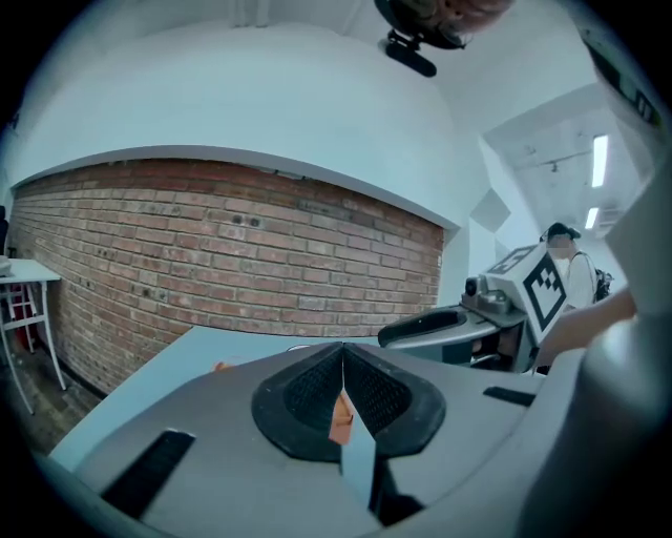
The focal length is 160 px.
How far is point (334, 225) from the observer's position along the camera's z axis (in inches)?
26.41

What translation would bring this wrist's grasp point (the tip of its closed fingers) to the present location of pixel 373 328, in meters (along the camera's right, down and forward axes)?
(0.156, 0.240, 0.625)

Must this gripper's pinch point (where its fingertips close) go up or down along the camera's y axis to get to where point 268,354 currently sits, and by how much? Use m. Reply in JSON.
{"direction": "down", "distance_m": 0.220}

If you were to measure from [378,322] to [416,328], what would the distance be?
2.010 feet

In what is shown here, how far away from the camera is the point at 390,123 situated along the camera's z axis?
2.026 feet

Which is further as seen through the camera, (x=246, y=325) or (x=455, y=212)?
(x=455, y=212)

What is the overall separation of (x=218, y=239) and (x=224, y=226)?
0.172 ft

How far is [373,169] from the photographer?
0.58 m

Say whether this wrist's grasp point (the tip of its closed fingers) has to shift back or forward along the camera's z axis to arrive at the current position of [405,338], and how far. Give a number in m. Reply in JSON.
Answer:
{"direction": "forward", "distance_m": 0.020}

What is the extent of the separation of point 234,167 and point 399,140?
768 mm

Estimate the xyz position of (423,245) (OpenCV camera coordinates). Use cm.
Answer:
(48.6, -13.1, 85.1)

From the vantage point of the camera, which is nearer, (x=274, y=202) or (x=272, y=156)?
(x=272, y=156)

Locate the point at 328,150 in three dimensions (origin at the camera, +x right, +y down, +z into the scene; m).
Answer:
(-0.042, -0.441, 0.518)

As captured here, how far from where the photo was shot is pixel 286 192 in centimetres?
60.0

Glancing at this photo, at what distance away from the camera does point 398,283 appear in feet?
2.58

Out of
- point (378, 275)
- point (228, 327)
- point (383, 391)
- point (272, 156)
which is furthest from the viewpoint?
point (378, 275)

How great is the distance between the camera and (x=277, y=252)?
59.4 centimetres

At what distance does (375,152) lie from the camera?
58.4cm

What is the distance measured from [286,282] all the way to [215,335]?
33.0 centimetres

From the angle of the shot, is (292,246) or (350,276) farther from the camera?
(350,276)

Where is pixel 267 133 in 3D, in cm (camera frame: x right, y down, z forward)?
(-26.0, -48.4, 44.2)

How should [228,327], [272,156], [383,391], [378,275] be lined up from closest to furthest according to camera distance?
[383,391] → [272,156] → [228,327] → [378,275]

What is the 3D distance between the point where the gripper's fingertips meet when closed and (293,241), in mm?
562

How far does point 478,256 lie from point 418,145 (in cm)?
71.7

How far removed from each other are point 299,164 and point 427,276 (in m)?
0.86

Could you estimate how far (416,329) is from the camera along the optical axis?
17.2 centimetres

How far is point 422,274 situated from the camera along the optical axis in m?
0.85
